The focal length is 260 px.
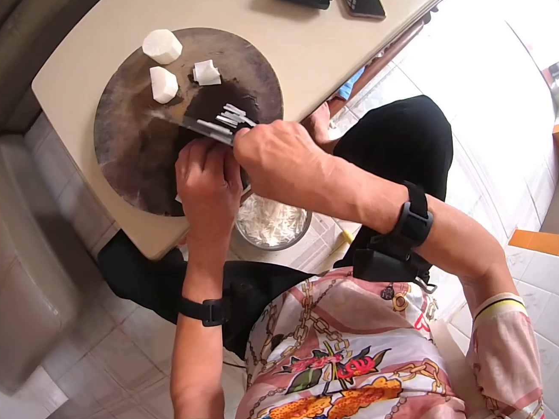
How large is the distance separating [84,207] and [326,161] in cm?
112.0

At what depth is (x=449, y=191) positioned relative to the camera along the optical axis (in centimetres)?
85.0

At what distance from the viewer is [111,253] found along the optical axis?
39.1 cm

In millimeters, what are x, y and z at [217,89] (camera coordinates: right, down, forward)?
(-84, -176, 345)

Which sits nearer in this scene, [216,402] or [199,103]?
[216,402]

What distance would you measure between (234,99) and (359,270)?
10.83 inches

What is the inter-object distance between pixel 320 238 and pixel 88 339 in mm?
1164

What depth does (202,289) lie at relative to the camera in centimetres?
30.7

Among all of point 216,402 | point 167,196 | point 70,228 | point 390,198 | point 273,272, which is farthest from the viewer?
point 70,228

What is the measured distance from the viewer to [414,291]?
35.8cm

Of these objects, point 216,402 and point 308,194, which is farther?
point 216,402

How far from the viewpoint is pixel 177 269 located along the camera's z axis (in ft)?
1.322

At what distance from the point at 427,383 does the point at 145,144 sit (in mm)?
454

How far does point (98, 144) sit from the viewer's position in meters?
0.348

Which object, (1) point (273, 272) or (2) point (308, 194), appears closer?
(2) point (308, 194)

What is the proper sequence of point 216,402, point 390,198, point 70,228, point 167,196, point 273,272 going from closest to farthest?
point 390,198
point 216,402
point 167,196
point 273,272
point 70,228

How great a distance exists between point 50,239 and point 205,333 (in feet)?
2.725

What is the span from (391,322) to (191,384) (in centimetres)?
26.4

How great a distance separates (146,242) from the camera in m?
0.397

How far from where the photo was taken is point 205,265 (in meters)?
0.309

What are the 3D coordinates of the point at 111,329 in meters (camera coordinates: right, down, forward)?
(-0.718, 0.539, 0.892)

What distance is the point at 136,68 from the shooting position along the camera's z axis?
343 mm

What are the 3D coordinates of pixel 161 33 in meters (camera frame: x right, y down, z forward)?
(-0.166, -0.275, 0.305)
